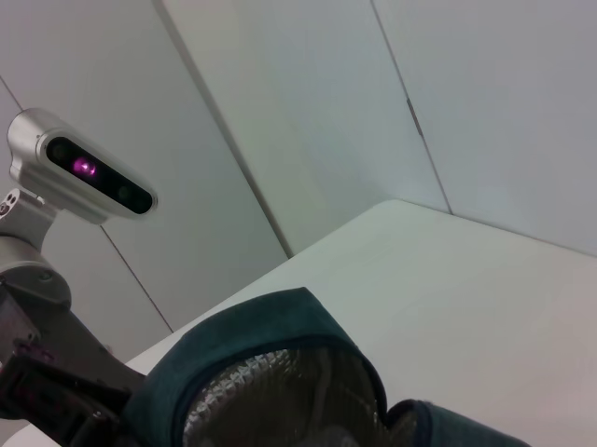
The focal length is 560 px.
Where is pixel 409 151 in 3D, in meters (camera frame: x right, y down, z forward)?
(0.118, -0.084, 0.642)

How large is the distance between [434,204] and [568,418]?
33.2cm

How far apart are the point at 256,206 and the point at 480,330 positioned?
0.975m

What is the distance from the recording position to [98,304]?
4.467ft

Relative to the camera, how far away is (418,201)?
2.259 ft

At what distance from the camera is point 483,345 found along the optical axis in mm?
450

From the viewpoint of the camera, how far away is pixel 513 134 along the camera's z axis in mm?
483

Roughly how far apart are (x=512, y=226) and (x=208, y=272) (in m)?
0.973

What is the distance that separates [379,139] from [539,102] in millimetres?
261

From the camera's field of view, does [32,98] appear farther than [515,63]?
Yes

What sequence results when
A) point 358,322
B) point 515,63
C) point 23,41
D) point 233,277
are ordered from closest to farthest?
point 515,63 → point 358,322 → point 23,41 → point 233,277

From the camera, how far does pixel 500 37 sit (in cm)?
43.4

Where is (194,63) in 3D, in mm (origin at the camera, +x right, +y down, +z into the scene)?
(-238, -349, 1222)

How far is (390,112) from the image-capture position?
62.7cm

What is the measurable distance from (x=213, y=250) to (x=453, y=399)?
1.042 meters

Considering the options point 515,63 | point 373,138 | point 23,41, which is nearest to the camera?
point 515,63

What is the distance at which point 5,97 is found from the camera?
3.846ft

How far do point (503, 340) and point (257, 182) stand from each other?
0.899 metres

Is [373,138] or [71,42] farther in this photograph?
[71,42]

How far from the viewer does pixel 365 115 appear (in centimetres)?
68.1

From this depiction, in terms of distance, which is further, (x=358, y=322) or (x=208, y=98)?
(x=208, y=98)

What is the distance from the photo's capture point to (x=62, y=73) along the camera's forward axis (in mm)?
1187

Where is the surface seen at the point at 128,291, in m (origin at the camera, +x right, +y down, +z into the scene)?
(-0.427, 0.159, 1.373)
